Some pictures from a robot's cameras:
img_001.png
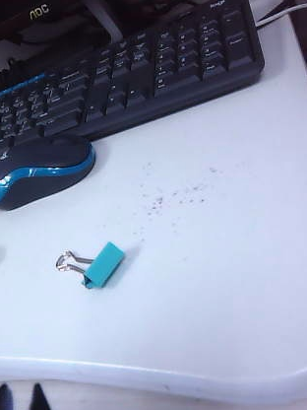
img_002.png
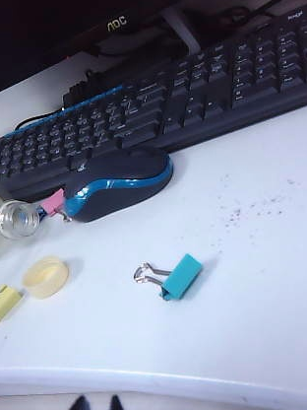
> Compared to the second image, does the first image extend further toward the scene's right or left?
Right
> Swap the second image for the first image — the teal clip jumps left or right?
Left
